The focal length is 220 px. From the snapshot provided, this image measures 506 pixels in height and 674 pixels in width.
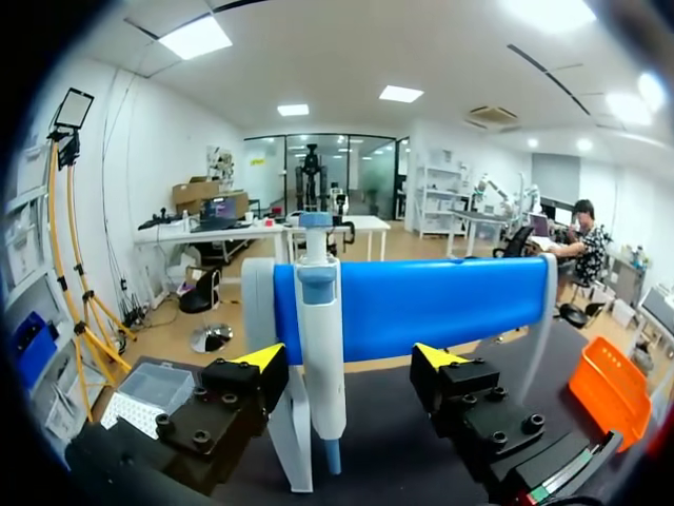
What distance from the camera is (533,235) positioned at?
1566mm

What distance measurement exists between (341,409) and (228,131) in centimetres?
521.8

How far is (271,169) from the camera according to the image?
199.79 inches

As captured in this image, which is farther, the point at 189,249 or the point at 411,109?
the point at 411,109

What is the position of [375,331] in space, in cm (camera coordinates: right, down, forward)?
(1.9, 4.6, 14.8)

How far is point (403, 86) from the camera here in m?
2.494

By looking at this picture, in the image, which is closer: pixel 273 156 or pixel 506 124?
pixel 506 124

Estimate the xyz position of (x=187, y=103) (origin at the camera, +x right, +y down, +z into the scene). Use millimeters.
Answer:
(-2405, -2405, 2026)

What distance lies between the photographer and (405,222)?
4926mm

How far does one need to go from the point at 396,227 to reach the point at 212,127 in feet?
14.724

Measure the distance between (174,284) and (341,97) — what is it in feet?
12.439

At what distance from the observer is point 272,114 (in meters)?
3.802

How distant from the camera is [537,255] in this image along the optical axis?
1225 millimetres

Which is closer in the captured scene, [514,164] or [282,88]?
[282,88]

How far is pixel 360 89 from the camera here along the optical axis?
2742mm

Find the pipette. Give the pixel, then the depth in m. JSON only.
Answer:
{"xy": [318, 337], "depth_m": 0.110}

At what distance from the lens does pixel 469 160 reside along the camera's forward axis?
160.05 inches

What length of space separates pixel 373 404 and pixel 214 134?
460.1 cm

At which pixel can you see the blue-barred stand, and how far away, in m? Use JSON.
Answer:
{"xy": [442, 304], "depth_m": 0.152}
